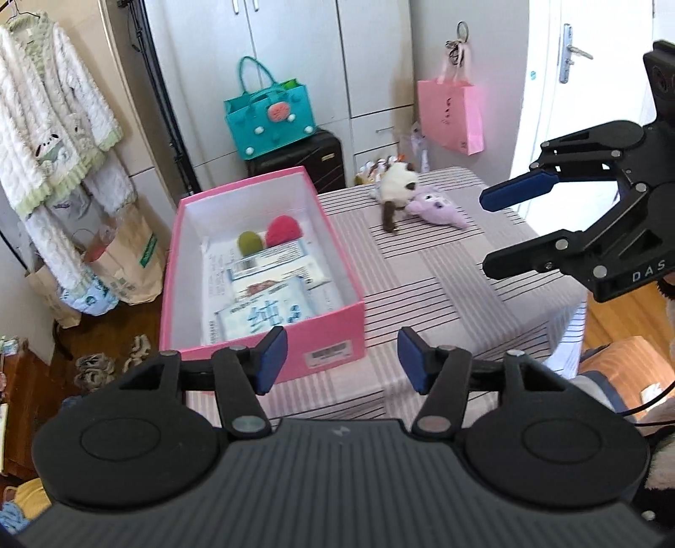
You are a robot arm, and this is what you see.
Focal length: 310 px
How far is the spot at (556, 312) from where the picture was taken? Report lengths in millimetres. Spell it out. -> three hundred sixty-five millimetres
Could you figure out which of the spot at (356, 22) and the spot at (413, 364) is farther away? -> the spot at (356, 22)
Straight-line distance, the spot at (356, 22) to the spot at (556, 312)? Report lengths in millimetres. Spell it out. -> one thousand two hundred thirty millimetres
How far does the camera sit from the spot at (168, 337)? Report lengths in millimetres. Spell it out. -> two hundred seventy-nine millimetres
